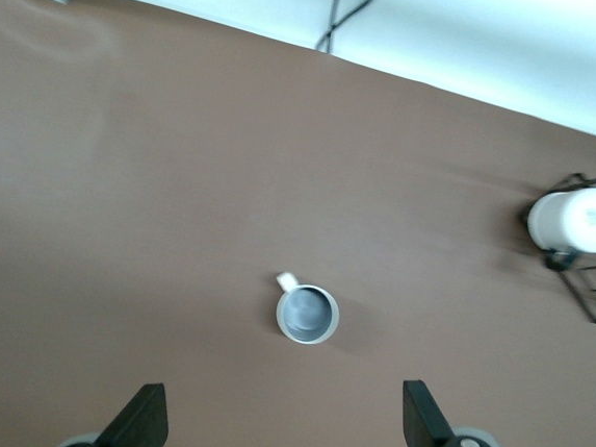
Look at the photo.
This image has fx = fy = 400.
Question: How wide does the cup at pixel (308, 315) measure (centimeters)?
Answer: 9.4 cm

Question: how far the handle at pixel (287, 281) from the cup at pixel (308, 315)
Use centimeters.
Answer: 6.3 cm

